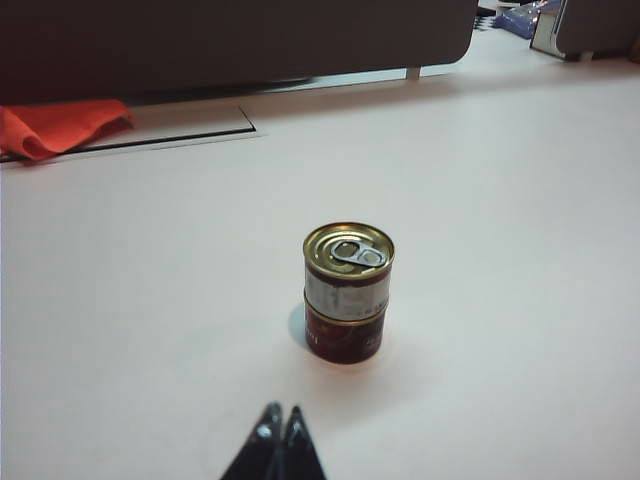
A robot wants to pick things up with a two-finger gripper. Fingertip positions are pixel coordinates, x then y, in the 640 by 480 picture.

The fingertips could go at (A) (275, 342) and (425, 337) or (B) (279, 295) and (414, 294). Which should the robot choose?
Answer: B

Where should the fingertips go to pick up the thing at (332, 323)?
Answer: [[286, 281], [406, 289]]

